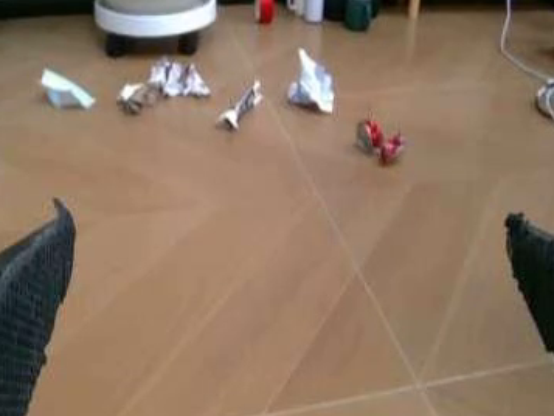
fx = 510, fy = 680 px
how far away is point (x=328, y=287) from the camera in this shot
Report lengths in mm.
It's roughly 783 millimetres from the lens.
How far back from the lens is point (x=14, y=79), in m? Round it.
1.38 metres or so.
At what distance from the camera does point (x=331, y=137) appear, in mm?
Point (x=331, y=137) sits about 1169 millimetres away.
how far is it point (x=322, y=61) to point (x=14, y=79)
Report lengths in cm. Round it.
Roughly 91 centimetres.
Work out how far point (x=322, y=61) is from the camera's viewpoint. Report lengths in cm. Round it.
Approximately 155 centimetres.
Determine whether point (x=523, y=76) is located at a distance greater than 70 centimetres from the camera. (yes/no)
Yes
